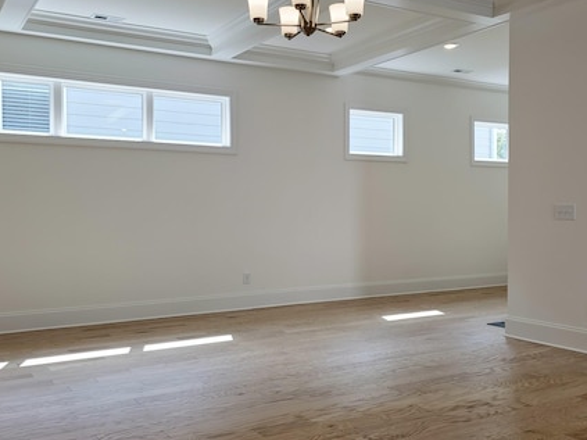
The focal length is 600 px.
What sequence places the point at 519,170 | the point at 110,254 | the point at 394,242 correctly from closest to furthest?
1. the point at 519,170
2. the point at 110,254
3. the point at 394,242

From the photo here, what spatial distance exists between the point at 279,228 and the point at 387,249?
157cm

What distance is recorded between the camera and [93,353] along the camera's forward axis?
476 centimetres

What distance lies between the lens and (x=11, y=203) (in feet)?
18.3

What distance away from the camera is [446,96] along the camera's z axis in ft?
26.6

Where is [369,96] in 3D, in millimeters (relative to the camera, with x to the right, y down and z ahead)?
(956, -1542, 7511)

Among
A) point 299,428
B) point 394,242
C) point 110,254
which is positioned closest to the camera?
point 299,428

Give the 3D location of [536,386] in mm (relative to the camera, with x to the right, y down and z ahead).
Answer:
(1512, 1035, 3720)

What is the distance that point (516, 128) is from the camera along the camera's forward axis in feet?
16.4

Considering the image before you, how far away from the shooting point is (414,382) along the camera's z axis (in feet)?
12.7

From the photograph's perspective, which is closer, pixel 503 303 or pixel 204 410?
pixel 204 410

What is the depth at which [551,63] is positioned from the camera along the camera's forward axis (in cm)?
474

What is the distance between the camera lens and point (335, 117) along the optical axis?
23.9 feet

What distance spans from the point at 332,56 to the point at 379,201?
1898mm

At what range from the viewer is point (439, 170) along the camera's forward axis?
8.04 m

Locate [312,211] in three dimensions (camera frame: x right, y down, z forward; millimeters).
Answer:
(233, -99, 7125)

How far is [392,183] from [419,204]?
528mm

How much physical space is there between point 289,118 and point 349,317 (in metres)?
2.37

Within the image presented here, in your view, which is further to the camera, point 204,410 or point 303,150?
point 303,150

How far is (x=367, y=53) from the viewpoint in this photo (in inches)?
250

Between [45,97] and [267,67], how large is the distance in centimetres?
233

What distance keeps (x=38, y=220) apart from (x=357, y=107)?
387cm

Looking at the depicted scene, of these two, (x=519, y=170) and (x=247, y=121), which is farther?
(x=247, y=121)
